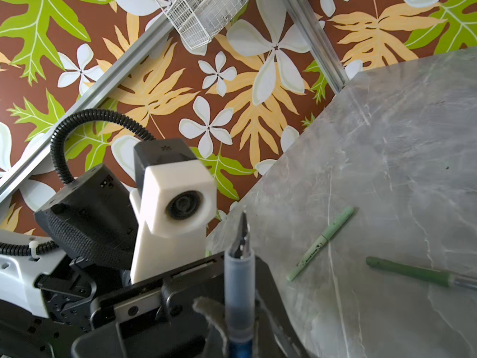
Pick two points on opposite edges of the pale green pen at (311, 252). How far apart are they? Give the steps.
Actual size ≈ 14.0 cm
Opposite edges: (287, 279), (353, 206)
Size in pixels = √((353 - 287)² + (279 - 206)²) = 98 px
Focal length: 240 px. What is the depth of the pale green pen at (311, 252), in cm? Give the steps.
Depth = focal length · actual size / size in pixels = 240 · 14.0 / 98 = 34.3 cm
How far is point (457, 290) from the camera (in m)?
0.22
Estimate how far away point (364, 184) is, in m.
0.39
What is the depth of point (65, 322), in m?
0.24
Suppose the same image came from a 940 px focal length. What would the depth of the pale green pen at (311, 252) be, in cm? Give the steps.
Depth = focal length · actual size / size in pixels = 940 · 14.0 / 98 = 134.3 cm
